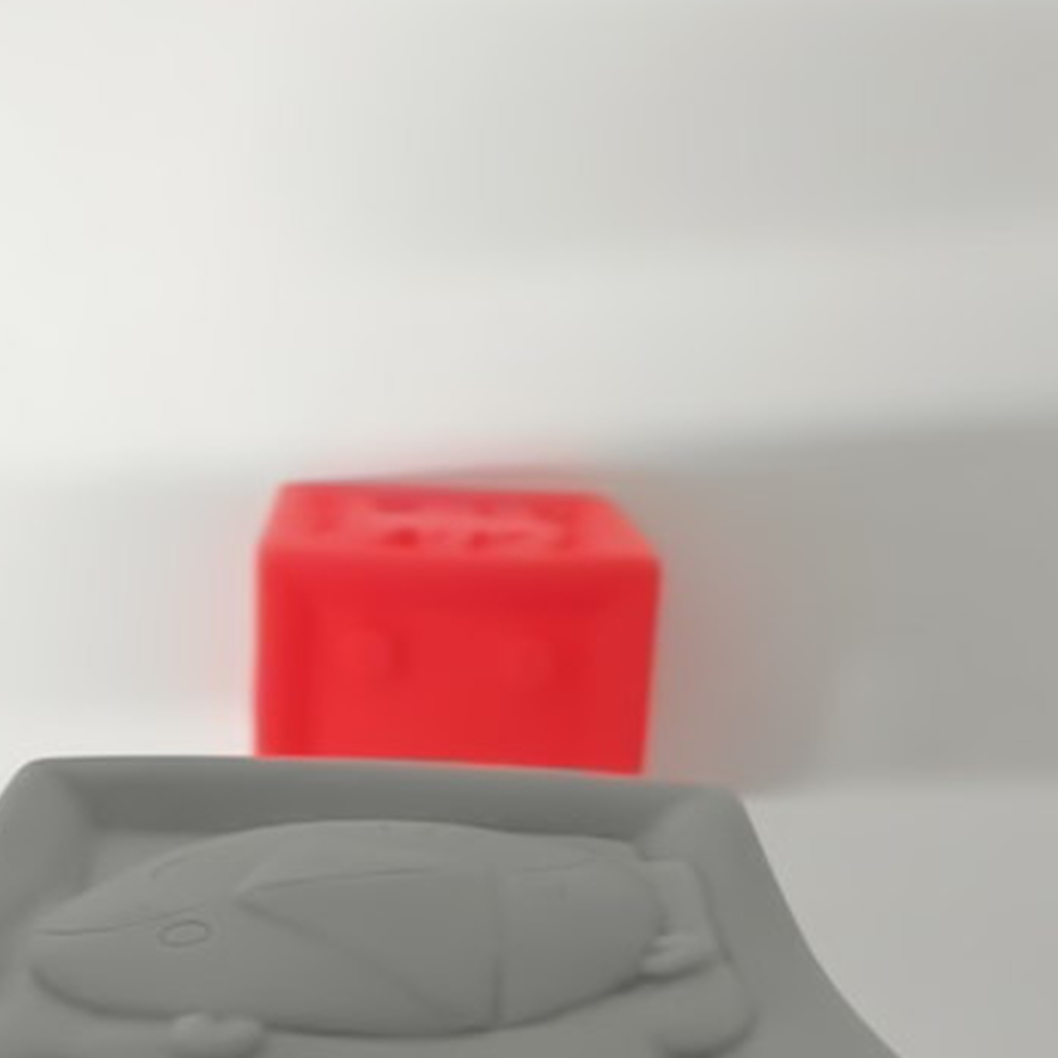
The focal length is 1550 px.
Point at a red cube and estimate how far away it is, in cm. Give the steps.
Pixel: (435, 622)
Opposite edges: (260, 615), (651, 635)
Size in pixels = sqrt((651 - 260)^2 + (635 - 615)^2) = 392 px
Real size ≈ 5.3 cm
Distance = focal length * real size / size in pixels = 1550 * 5.3 / 392 = 21.0 cm
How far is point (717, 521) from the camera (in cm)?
25.5
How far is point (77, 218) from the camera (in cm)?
24.2
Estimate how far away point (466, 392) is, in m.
0.25
